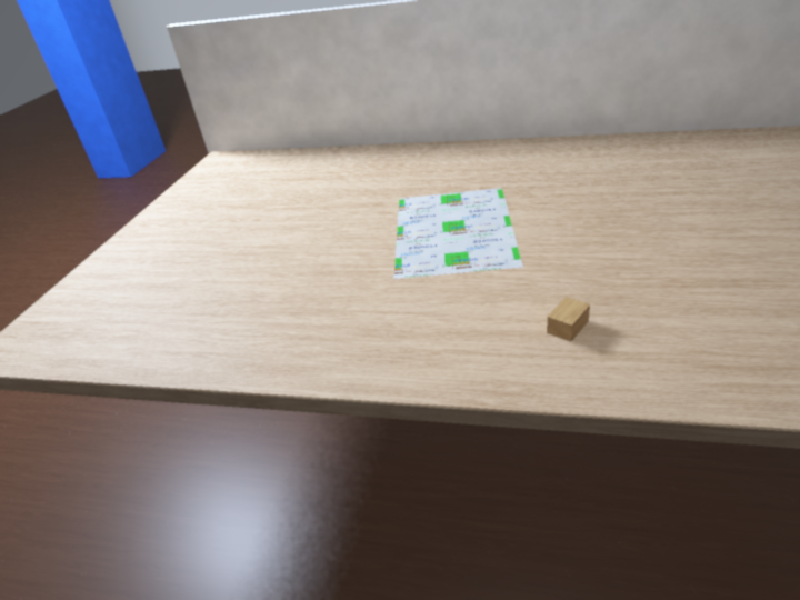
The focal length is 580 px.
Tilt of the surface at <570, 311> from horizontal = 0°
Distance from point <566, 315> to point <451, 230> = 345 millimetres
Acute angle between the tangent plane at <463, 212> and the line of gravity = 90°
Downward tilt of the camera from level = 35°
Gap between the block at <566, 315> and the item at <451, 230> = 135 millimetres
